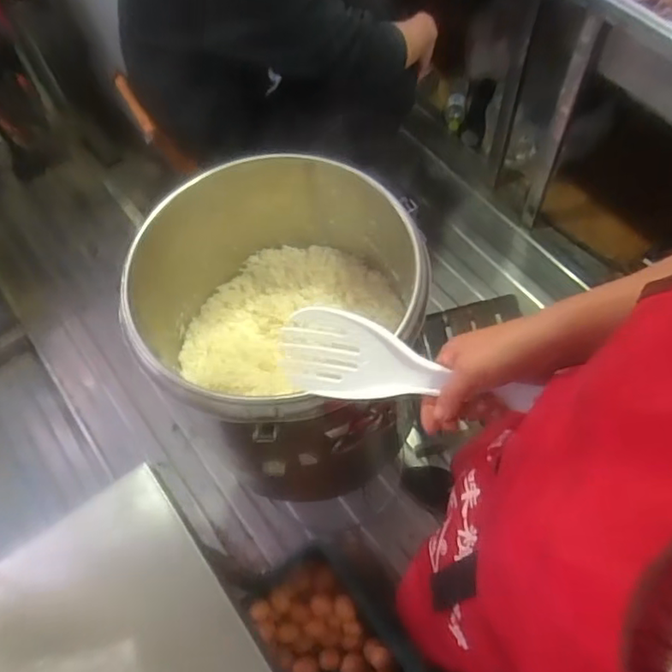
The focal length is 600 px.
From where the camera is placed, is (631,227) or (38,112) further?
(38,112)

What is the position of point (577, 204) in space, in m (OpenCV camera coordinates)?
(0.697, -0.381, 1.715)

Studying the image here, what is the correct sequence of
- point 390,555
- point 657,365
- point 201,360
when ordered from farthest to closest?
point 390,555 → point 201,360 → point 657,365

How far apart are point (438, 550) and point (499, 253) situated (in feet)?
4.222

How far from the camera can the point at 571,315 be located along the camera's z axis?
1.589ft

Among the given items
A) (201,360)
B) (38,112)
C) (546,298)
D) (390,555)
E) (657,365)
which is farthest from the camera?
(38,112)

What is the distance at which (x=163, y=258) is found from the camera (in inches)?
33.20

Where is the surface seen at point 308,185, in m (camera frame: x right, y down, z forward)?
(-0.039, -0.215, 0.851)

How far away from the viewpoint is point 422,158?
69.98 inches

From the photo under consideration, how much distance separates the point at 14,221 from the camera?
184.0 cm

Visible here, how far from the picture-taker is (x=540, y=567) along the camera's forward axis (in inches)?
11.80

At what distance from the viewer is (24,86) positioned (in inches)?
72.01

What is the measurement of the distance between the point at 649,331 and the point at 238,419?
17.12 inches

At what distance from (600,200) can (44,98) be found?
1.735 metres

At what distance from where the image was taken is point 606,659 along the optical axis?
0.772ft

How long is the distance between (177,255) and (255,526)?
779 millimetres

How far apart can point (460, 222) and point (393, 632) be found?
111.4cm

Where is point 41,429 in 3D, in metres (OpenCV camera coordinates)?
(-0.792, 0.250, 1.622)

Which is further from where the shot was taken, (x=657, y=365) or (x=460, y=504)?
(x=460, y=504)

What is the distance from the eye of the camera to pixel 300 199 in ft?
2.872

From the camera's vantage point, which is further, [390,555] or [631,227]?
[631,227]

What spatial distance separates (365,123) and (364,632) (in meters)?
1.037

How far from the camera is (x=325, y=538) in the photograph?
4.424 ft
